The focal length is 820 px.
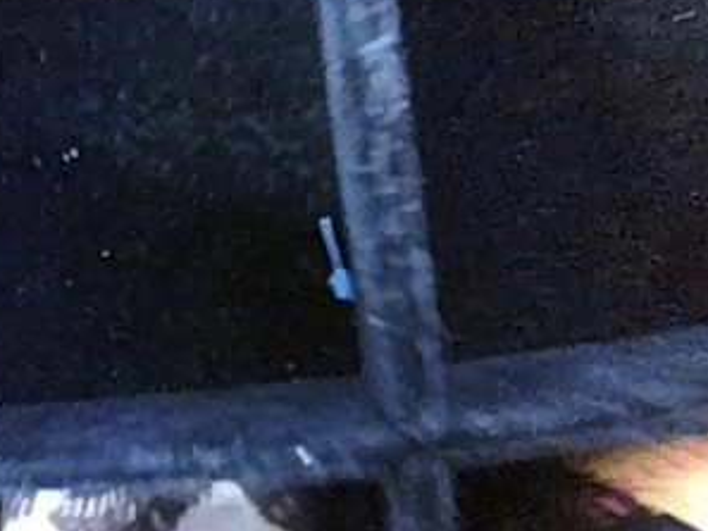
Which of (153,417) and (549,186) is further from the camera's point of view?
(549,186)

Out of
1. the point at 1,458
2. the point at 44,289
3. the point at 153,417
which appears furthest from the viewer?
the point at 44,289

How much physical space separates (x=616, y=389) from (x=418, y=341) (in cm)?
2.9

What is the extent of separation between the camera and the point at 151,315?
13.5cm

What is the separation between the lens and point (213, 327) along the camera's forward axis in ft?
0.445

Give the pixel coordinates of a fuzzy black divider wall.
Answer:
(222,432)

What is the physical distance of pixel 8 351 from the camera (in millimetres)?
134

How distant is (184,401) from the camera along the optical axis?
4.87 inches

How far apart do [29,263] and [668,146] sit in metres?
0.115

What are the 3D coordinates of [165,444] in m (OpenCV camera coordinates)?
(-0.022, 0.021, 0.092)

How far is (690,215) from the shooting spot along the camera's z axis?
0.456ft

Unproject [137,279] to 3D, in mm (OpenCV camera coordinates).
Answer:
(-37, 2, 135)

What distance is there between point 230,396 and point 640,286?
0.239 feet

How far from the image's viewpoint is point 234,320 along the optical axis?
13.6 centimetres

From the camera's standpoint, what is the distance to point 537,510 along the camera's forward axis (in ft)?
0.394

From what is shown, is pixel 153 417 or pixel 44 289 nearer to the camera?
pixel 153 417

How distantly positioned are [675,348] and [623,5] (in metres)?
0.063

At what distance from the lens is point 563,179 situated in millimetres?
138
